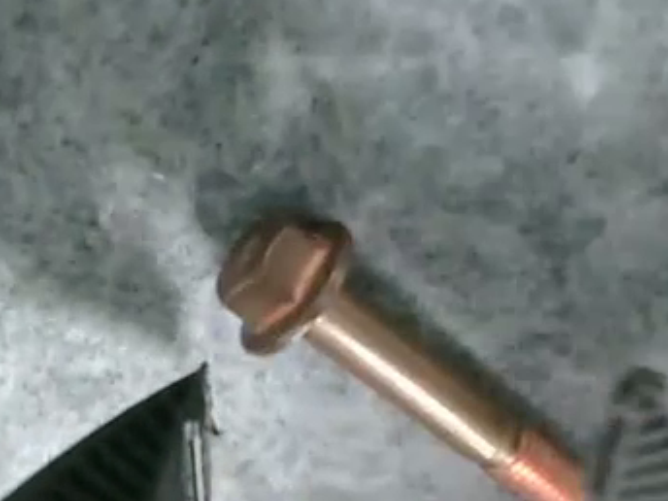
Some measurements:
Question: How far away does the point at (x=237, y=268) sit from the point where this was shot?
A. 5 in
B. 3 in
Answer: A

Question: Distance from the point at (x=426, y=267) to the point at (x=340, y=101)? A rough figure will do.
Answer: 1 in.

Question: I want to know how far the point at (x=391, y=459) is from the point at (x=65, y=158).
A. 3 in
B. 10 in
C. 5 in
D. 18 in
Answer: A

